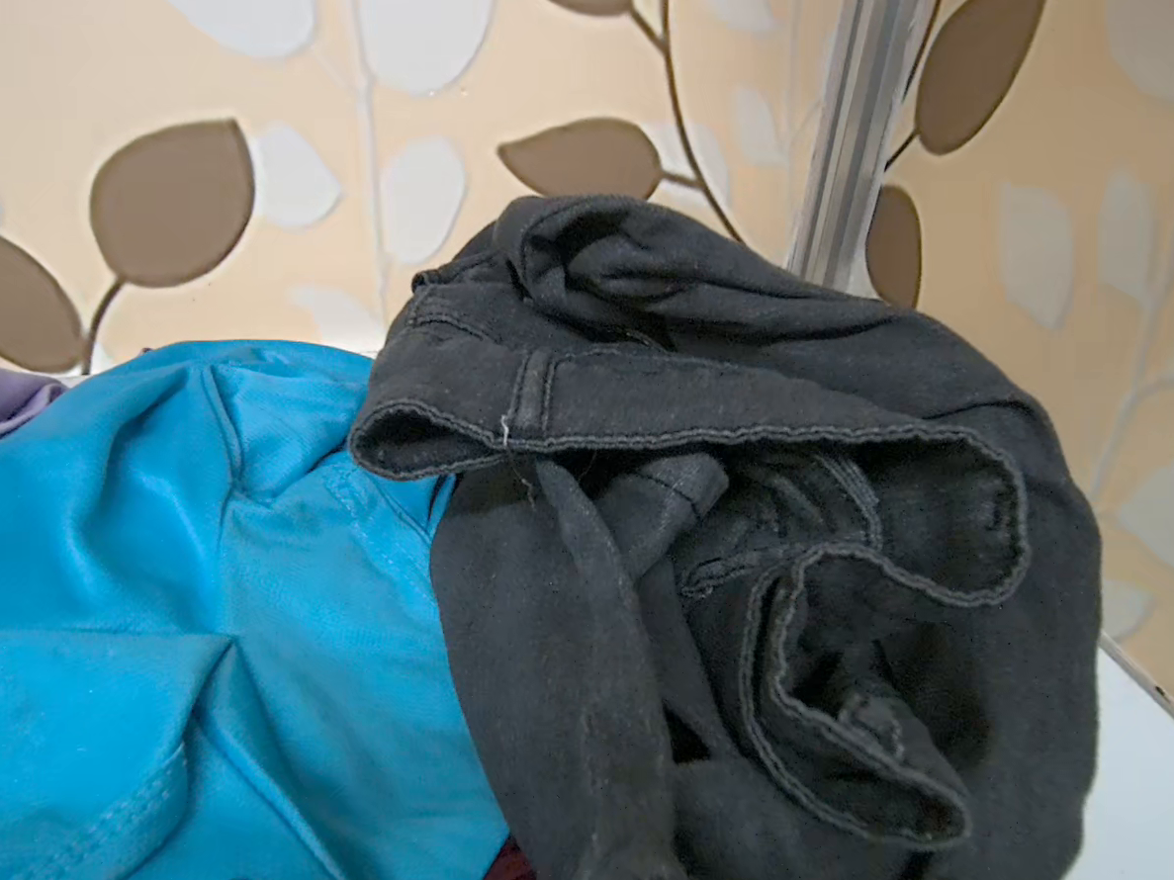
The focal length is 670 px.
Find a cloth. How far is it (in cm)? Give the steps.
Pixel: (828, 448)
Edges: (455, 681), (1059, 451)
Size in the image = √((1059 - 455)² + (681 - 451)²) = 646 px
True size ≈ 17.7 cm
Depth = focal length · true size / size in the image = 670 · 17.7 / 646 = 18.4 cm
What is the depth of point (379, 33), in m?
0.372
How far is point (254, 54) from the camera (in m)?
0.365
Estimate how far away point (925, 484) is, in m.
0.178
